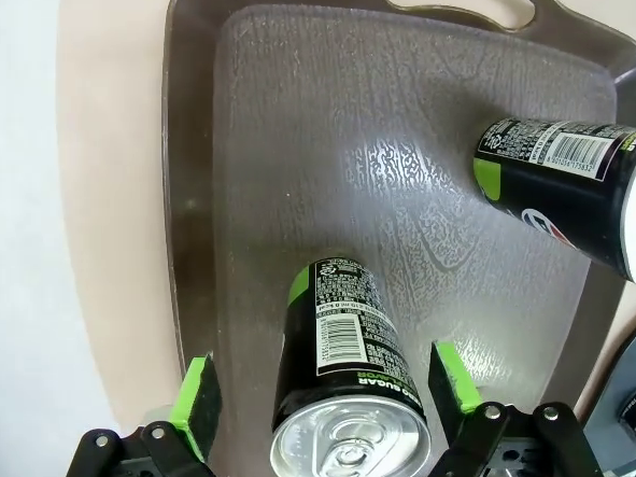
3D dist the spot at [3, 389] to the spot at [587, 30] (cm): 53.6
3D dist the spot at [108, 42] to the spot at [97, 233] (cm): 11.2
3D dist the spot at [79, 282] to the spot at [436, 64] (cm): 25.1
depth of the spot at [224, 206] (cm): 20.5
